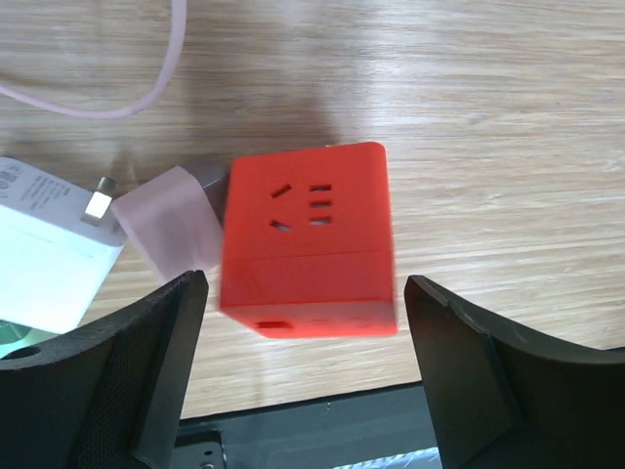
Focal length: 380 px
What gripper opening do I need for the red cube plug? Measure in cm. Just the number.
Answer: 5.9
